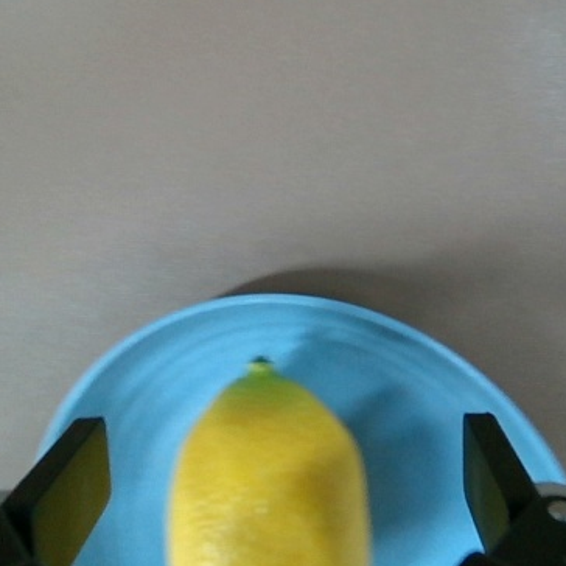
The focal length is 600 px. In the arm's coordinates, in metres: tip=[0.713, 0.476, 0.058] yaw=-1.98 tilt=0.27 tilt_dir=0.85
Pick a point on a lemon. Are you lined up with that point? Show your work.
Lemon: at (269, 490)
Where the gripper would land: (291, 419)
Offset right in the image: about -0.003 m
Offset up in the image: about -0.014 m
Image right, in the arm's axes = (cos(yaw), sin(yaw)) = (cos(-1.98), sin(-1.98)) = (-0.398, -0.917)
Image up, in the arm's axes = (-sin(yaw), cos(yaw)) = (0.917, -0.398)
Move = offset right * image right + offset up * image up = -0.003 * (-0.398, -0.917) + (-0.014) * (0.917, -0.398) = (-0.012, 0.008) m
Target = tip + move = (0.713, 0.476) + (-0.012, 0.008) = (0.701, 0.484) m
Distance to move = sqrt((-0.012)^2 + 0.008^2) = 0.014 m
Lined up (within 0.02 m)? 0.014 < 0.02, so yes
